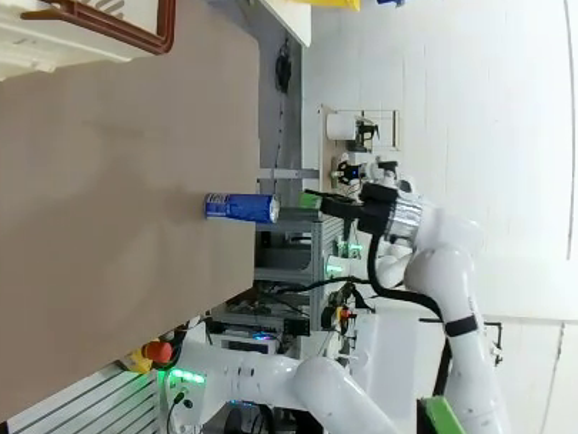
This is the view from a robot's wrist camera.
(1) Estimate, in the real 3D scene, the distance from the surface at (30, 32) to the surface at (471, 33). Roughly is fine.
Solution: ~434 cm
(2) Is the surface at (170, 30) further away from the camera than the surface at (431, 293)? (yes/no)
Solution: no
(3) Depth check: is the surface at (30, 32) in front of the surface at (286, 274) from the camera's point of view? (yes/no)
Solution: yes
(4) In terms of distance to the camera, which is greater: the surface at (279, 154) or the surface at (93, 326)?
Solution: the surface at (279, 154)
(5) How far into the scene is the surface at (471, 33), counting from the camera? Roughly is fine.
Solution: ~401 cm
